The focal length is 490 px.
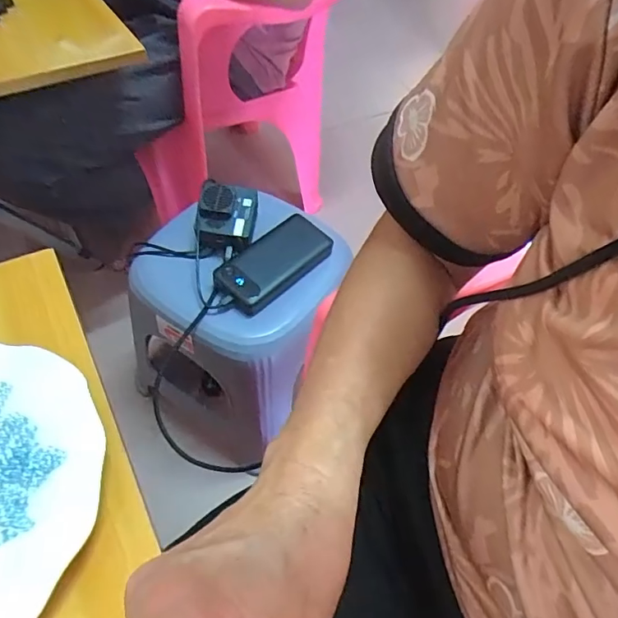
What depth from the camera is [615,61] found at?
167 millimetres

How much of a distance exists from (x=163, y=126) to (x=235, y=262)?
0.285 metres

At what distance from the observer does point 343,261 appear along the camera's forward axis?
654 millimetres

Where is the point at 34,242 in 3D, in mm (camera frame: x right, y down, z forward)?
(-501, -121, 901)

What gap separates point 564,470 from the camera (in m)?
0.205

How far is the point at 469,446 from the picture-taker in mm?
288

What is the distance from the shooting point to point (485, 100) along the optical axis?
8.87 inches

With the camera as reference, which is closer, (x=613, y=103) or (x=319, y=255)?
(x=613, y=103)

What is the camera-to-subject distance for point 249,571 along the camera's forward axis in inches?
6.78

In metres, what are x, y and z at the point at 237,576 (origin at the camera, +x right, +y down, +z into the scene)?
(-0.025, 0.092, 0.170)

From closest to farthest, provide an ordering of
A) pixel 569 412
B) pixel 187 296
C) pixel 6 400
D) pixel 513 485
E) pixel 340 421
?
pixel 569 412 < pixel 340 421 < pixel 513 485 < pixel 6 400 < pixel 187 296

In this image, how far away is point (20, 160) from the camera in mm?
616

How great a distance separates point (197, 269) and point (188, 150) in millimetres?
338

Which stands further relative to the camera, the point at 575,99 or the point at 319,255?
the point at 319,255

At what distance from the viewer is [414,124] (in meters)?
0.267

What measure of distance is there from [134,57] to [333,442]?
0.526 m

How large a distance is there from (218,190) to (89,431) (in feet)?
1.368

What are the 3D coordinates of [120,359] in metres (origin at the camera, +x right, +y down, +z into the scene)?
(-0.364, 0.098, 0.951)

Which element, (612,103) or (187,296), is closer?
(612,103)

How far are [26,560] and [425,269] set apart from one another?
0.272 m

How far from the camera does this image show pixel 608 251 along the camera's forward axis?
0.603 feet

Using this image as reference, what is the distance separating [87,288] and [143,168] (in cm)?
28.8

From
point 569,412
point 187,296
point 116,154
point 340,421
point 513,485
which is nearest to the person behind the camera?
point 569,412
